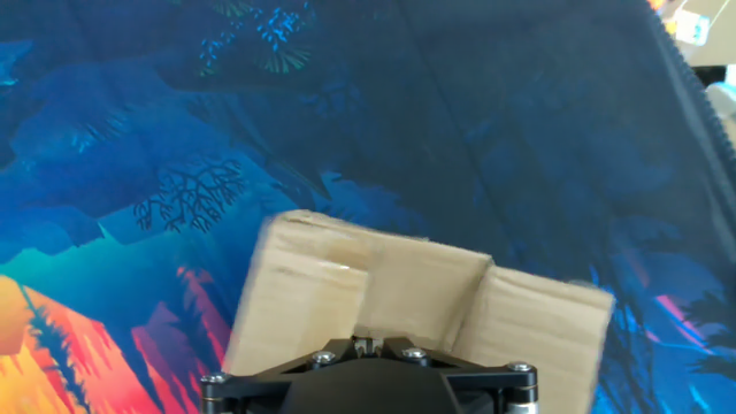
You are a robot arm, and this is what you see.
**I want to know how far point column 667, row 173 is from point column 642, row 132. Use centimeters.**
4.2 cm or so.

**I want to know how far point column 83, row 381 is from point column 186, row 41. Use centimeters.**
24.5 cm or so.

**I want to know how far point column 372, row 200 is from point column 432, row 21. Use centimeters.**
15.2 cm or so.

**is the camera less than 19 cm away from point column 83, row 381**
No.

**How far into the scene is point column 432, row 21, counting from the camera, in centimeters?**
It's about 41.5 cm away.

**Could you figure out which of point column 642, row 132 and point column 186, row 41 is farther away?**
Looks like point column 642, row 132.

